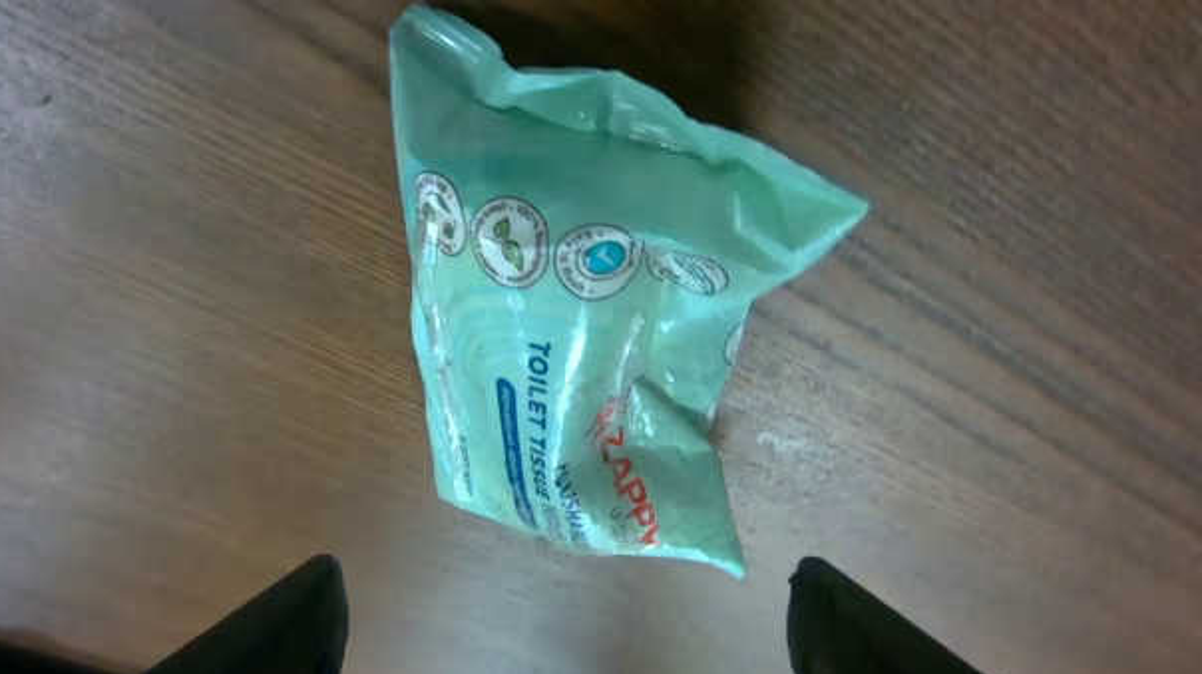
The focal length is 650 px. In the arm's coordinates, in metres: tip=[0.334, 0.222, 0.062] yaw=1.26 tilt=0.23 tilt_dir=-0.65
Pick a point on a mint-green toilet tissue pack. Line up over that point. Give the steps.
Mint-green toilet tissue pack: pixel (576, 327)
Spot straight below the gripper: (573, 435)
Gap right in the image ≈ 0.000 m
Gap up in the image ≈ 0.024 m
Image right, in the arm's axes = (cos(yaw), sin(yaw)) = (cos(1.26), sin(1.26)) = (0.306, 0.952)
Image up, in the arm's axes = (-sin(yaw), cos(yaw)) = (-0.952, 0.306)
Move = gap right * image right + gap up * image up = 0.000 * (0.306, 0.952) + 0.024 * (-0.952, 0.306) = (-0.023, 0.007) m
Goal = tip + move = (0.334, 0.222) + (-0.023, 0.007) = (0.311, 0.229) m
Distance to move = sqrt((-0.023)^2 + 0.007^2) = 0.024 m
Lined up already (within 0.02 m)? 0.024 >= 0.02, so no
